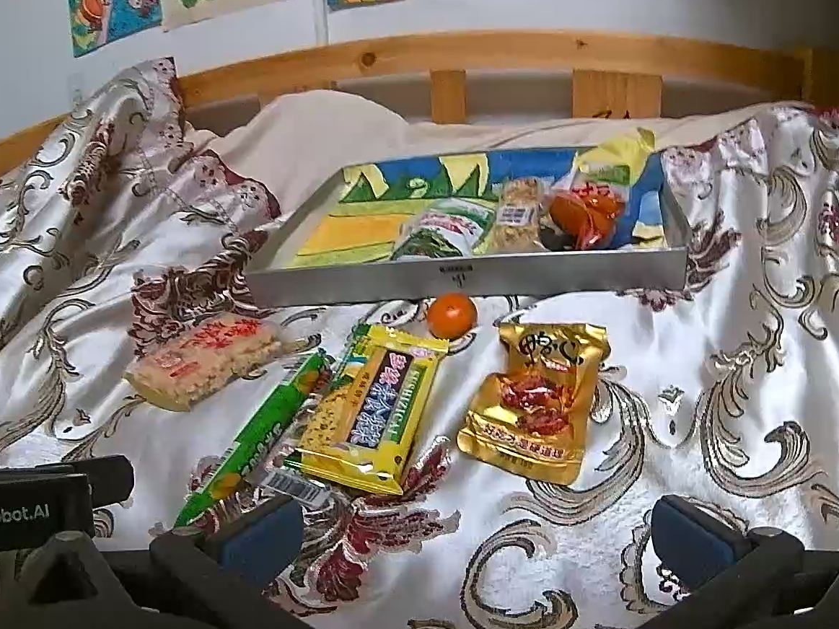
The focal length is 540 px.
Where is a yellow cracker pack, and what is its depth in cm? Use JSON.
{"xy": [356, 440], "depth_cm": 25.6}
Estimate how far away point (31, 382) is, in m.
0.30
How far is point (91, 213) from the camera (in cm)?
48.4
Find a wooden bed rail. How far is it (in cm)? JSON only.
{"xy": [621, 76], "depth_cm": 61.2}
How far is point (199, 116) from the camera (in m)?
0.70
